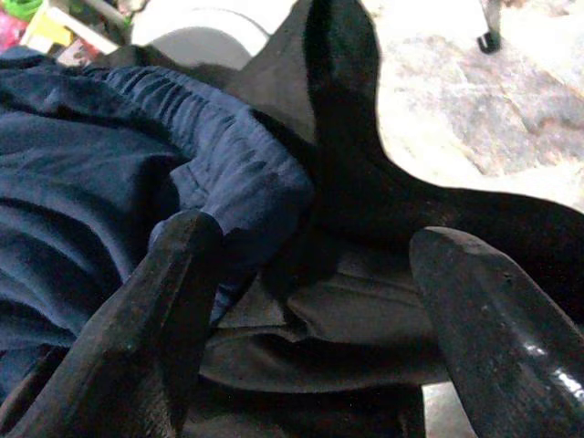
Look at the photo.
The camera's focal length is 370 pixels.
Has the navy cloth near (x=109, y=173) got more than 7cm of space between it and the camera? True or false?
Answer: True
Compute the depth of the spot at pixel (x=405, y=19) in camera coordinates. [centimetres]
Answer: Maybe 81.6cm.
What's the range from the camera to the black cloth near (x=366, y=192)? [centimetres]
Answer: I'd say 12.7cm.
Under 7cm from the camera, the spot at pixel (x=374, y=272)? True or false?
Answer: False
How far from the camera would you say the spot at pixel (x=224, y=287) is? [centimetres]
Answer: Its depth is about 10.8cm.
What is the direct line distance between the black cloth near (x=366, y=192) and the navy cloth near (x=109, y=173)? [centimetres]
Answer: That's roughly 9.6cm.
